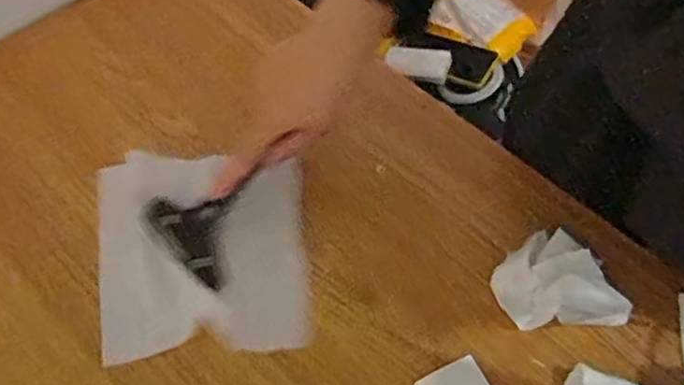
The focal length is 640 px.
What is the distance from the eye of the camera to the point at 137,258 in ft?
1.759

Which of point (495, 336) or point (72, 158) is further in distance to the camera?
point (72, 158)

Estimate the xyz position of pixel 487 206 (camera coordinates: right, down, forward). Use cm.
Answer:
(13.3, 1.3, 58.1)

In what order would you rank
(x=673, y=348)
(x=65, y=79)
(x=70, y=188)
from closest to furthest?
(x=673, y=348) < (x=70, y=188) < (x=65, y=79)

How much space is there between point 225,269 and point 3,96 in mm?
291

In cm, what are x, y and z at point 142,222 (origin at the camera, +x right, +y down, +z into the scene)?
(-16.7, 2.5, 54.8)

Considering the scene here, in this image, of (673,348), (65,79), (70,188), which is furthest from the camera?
(65,79)

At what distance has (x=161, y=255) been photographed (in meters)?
0.534

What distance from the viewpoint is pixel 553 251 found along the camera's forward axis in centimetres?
53.3

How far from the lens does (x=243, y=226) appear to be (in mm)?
547

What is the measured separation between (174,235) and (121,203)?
0.195ft

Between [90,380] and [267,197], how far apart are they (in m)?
0.197

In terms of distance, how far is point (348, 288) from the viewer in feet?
1.726

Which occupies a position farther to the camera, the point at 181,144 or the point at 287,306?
the point at 181,144

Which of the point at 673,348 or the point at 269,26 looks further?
the point at 269,26

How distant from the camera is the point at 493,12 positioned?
42.96 inches

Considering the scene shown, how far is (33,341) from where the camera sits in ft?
1.665

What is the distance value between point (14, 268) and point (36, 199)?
0.063m

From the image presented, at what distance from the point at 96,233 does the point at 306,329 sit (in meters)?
0.199

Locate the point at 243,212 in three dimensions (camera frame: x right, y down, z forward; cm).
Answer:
(-8.4, 1.7, 55.4)

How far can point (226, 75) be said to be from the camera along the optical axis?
65.0 cm

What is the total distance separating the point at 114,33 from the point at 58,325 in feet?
1.057

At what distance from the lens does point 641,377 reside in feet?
1.644
